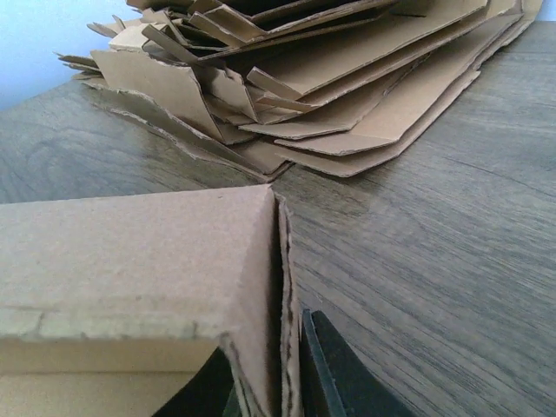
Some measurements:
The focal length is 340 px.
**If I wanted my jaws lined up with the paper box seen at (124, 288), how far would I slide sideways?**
Left by 2.4 cm.

